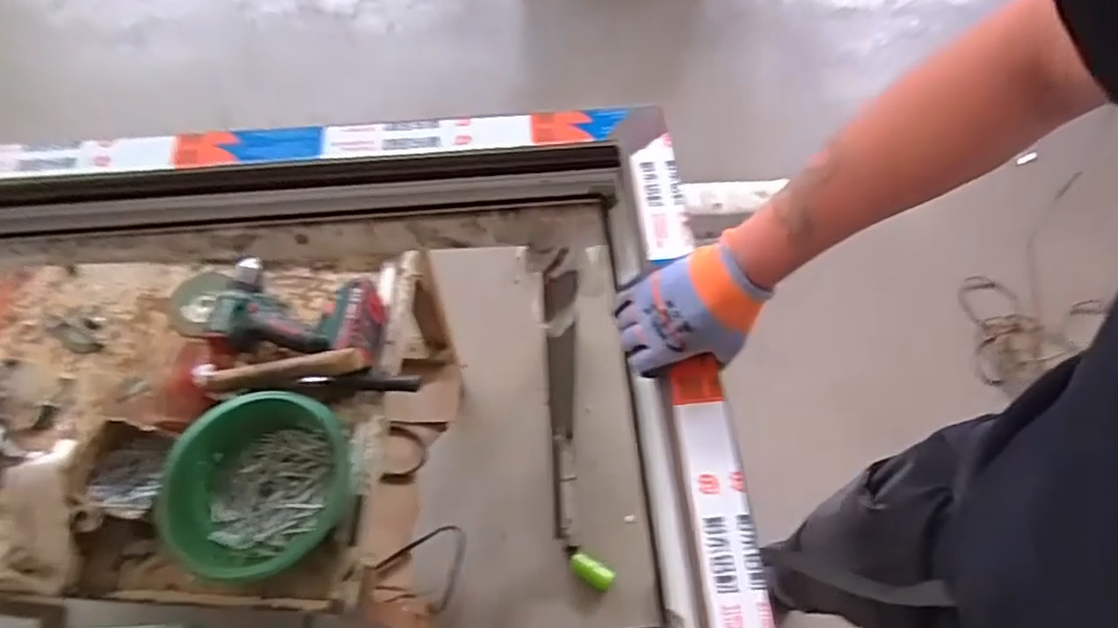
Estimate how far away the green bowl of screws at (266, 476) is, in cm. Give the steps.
Opposite edges: (157, 492), (354, 492)
Physical size parallel to the image plane ≈ 24.4 cm
Apparent size = 354 − 157 = 197 px
Focal length ≈ 650 px
Depth = focal length × physical size / apparent size = 650 × 24.4 / 197 = 80.5 cm
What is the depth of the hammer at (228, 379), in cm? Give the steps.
Opposite edges: (158, 410), (362, 351)
Physical size parallel to the image plane ≈ 27.2 cm
Apparent size = √((362 − 158)² + (410 − 351)²) = 212 px
Depth = focal length × physical size / apparent size = 650 × 27.2 / 212 = 83.4 cm
